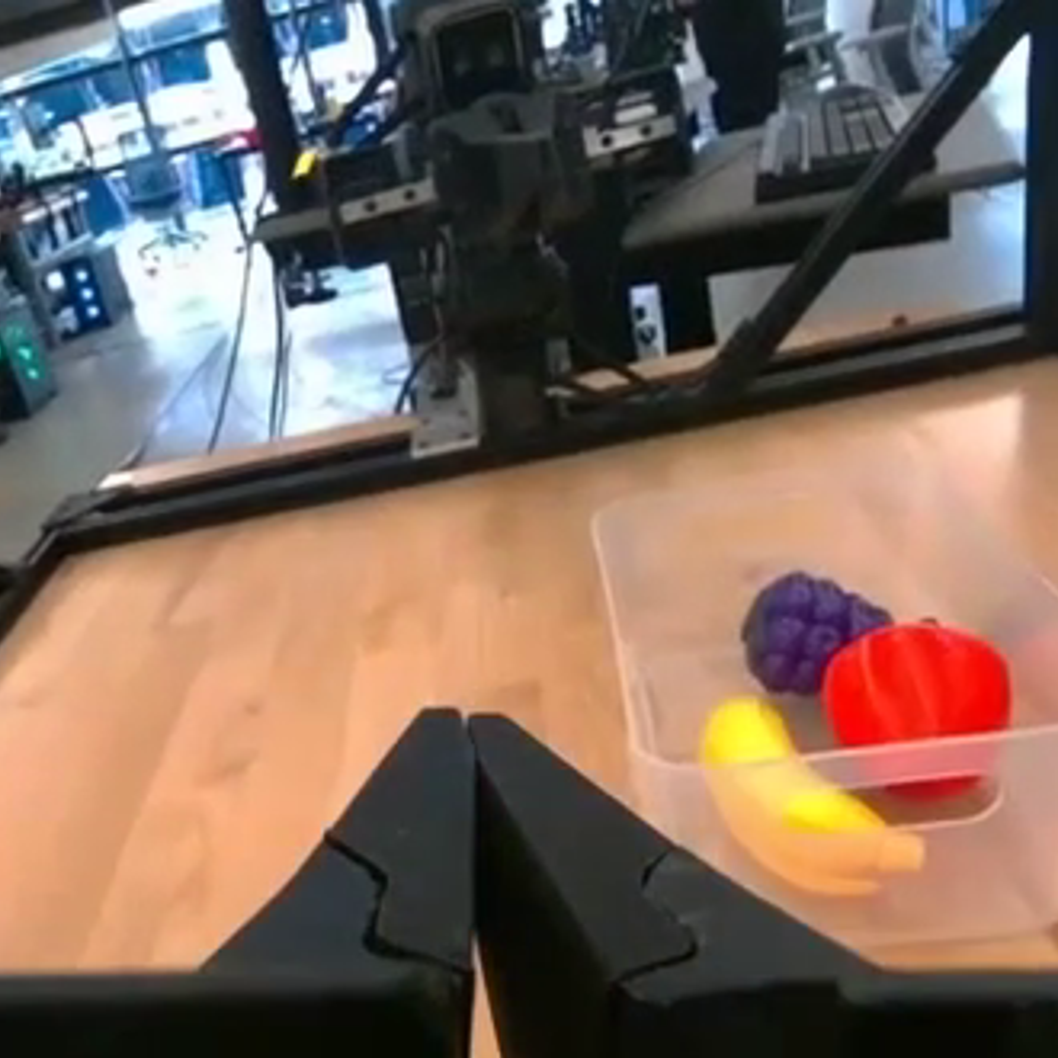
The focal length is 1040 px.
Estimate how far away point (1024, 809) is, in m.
0.283
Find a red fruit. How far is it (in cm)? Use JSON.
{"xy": [918, 684], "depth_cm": 34.3}
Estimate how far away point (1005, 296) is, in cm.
76.5
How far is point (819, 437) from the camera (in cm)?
65.9
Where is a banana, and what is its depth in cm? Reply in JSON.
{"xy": [809, 831], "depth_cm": 30.7}
